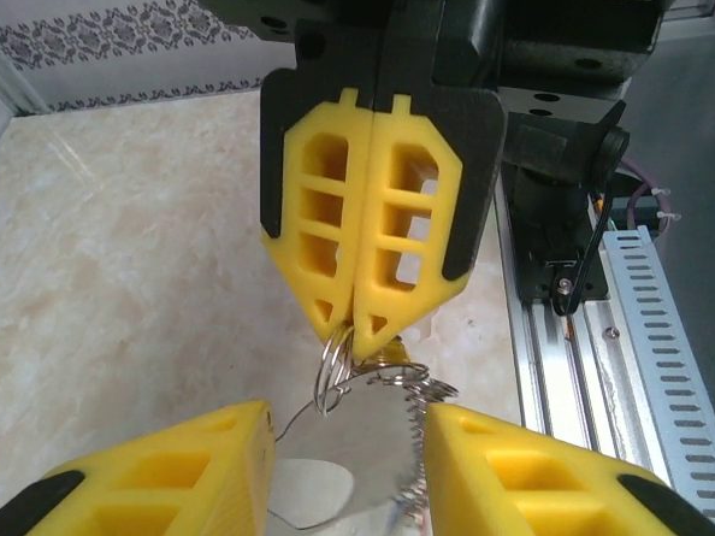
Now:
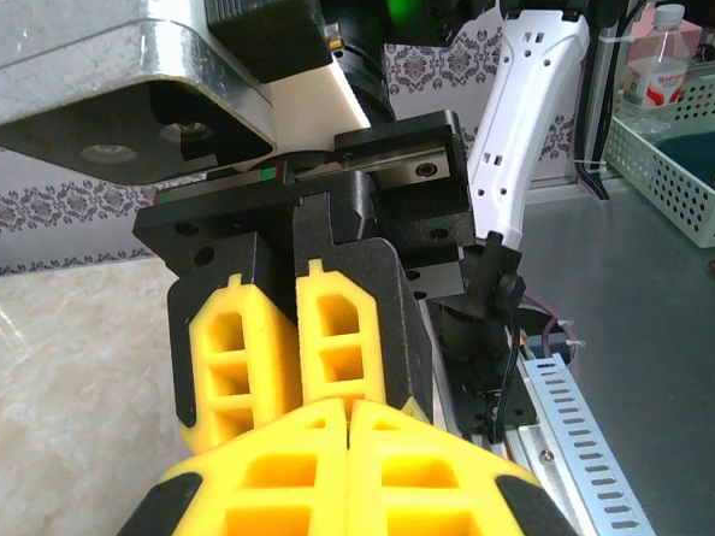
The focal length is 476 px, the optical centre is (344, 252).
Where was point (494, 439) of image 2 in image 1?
[560, 313]
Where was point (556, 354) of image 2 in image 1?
[642, 227]
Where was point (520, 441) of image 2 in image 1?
[584, 316]
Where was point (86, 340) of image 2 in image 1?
[144, 181]
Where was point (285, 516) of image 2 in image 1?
on the gripper
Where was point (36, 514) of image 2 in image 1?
[113, 339]
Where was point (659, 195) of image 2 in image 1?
out of view
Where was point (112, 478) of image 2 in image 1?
[176, 314]
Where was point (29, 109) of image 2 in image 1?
out of view
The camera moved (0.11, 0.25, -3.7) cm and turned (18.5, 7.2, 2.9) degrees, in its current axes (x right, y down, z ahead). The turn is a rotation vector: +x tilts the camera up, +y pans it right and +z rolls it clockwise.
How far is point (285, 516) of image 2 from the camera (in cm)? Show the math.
Same point in image 1: it moves with the camera, so can't triangulate
Estimated depth ≈ 6.0 cm
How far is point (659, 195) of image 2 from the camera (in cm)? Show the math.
Same point in image 1: out of view, so can't triangulate
Estimated depth ≈ 62.3 cm
